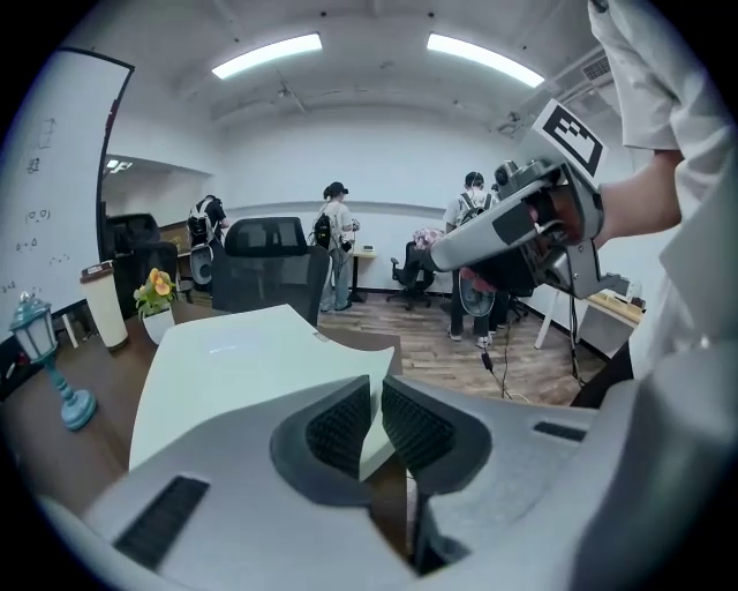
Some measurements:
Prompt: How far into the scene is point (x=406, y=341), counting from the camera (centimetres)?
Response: About 162.5 centimetres from the camera.

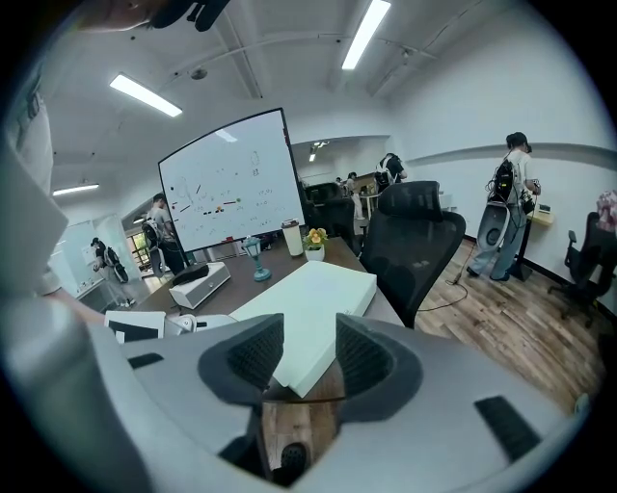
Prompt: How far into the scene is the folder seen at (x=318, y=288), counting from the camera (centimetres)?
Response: About 36.3 centimetres from the camera.

